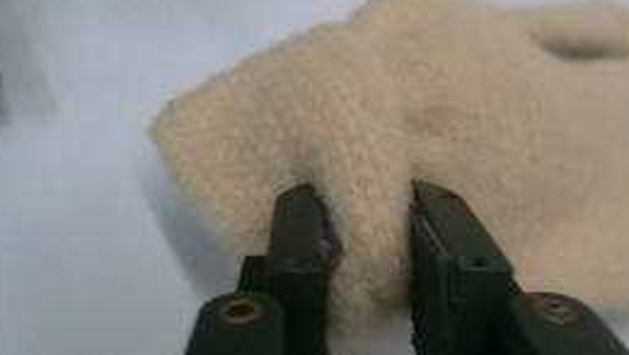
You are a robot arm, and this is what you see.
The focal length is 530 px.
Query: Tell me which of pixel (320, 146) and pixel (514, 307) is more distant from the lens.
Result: pixel (320, 146)
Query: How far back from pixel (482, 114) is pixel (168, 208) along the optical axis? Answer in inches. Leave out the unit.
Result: 2.1
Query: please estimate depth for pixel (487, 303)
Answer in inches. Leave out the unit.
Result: 2.8
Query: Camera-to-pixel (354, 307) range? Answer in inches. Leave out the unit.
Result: 3.4
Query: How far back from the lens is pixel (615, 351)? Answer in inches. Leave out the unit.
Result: 2.4
